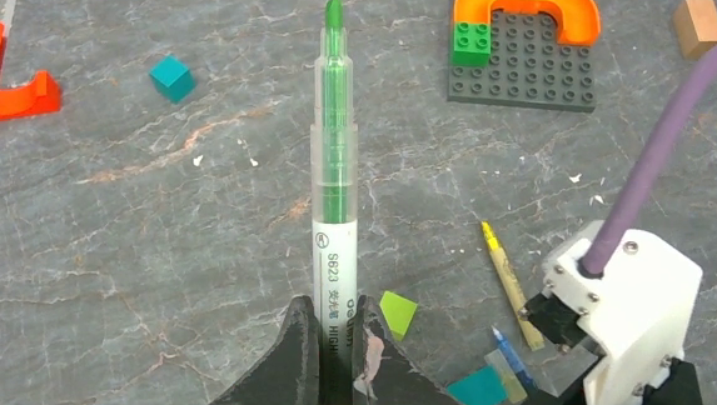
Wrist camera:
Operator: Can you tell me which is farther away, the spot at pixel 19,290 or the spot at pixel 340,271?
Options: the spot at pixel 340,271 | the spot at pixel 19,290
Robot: the spot at pixel 19,290
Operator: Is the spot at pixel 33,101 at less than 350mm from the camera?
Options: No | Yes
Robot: No
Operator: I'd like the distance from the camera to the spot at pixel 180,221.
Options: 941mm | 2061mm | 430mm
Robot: 430mm
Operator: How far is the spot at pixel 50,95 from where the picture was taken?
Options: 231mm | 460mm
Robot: 460mm
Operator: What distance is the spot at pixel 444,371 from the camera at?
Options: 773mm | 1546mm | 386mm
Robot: 386mm
